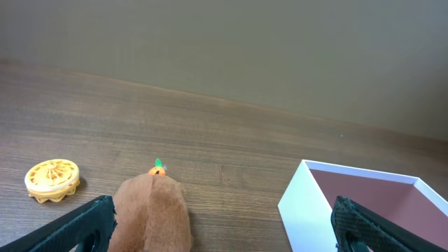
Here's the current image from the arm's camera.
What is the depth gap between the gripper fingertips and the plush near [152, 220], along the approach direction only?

About 6.3 centimeters, forward only.

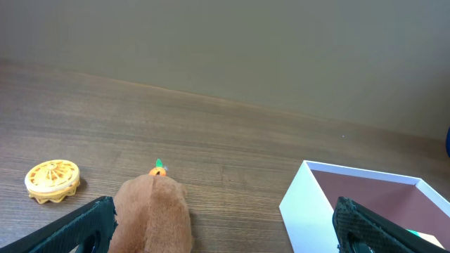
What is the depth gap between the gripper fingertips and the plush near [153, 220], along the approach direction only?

About 6.3 centimeters, forward only.

